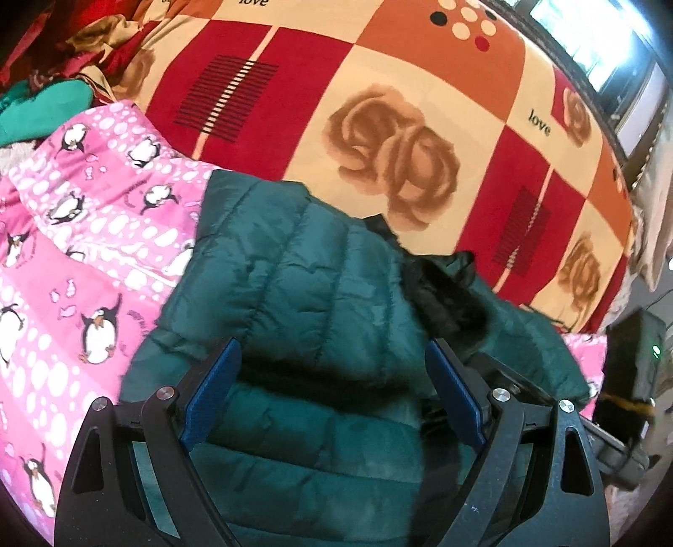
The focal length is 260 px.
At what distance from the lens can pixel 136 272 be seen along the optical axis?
0.165 metres

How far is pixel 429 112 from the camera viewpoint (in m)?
0.293

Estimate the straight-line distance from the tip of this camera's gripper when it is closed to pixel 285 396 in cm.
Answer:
5.1

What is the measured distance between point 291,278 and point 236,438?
11.1 centimetres

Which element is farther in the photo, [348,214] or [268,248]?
[348,214]

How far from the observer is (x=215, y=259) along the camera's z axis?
0.507 ft

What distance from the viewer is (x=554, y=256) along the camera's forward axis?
1.210ft

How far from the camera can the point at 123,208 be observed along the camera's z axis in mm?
193

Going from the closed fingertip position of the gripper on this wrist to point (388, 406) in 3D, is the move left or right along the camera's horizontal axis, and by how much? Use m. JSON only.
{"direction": "right", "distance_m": 0.041}

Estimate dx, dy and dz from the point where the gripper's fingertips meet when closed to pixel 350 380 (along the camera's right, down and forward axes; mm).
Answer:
(12, 34, 30)

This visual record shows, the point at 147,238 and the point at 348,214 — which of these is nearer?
the point at 147,238

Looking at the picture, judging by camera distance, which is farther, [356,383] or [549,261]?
[549,261]

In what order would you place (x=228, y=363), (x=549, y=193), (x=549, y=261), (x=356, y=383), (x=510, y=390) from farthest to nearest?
(x=549, y=261), (x=549, y=193), (x=356, y=383), (x=510, y=390), (x=228, y=363)

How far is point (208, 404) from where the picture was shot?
0.248 feet

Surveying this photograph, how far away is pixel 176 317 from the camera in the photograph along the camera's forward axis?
0.430ft

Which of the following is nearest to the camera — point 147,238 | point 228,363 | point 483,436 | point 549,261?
point 483,436

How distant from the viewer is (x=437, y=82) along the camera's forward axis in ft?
0.899

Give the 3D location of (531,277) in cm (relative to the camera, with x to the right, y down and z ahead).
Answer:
(36.8, 0.3, 37.9)

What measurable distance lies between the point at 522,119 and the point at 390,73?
230 mm

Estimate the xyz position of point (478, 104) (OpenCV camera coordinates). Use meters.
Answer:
(0.218, -0.258, 0.281)

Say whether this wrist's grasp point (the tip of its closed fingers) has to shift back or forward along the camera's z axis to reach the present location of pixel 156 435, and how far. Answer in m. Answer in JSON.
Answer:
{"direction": "back", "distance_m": 0.081}

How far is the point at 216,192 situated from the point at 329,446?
210 millimetres

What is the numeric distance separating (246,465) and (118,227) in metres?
0.226

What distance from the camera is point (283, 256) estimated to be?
188mm

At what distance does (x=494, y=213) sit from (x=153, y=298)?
442mm

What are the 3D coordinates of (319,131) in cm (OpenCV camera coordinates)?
(-1.9, -19.0, 30.3)

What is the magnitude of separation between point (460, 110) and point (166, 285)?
0.417 meters
